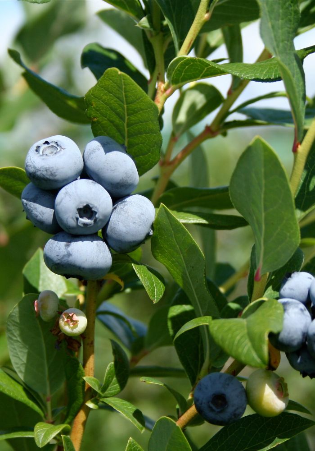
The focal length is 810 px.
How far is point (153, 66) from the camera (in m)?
0.279
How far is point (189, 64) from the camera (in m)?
0.243
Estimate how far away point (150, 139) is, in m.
0.234
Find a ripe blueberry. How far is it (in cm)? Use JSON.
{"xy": [78, 256], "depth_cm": 21.7}
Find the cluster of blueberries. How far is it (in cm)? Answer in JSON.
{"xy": [85, 204], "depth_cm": 21.4}
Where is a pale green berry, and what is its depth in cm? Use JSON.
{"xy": [267, 393], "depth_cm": 22.0}
